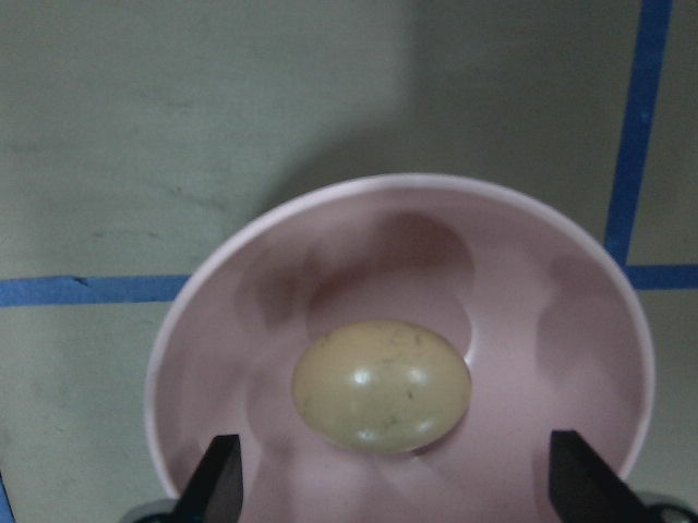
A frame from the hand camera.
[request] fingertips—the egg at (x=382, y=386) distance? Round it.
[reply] 0.03m in a straight line.
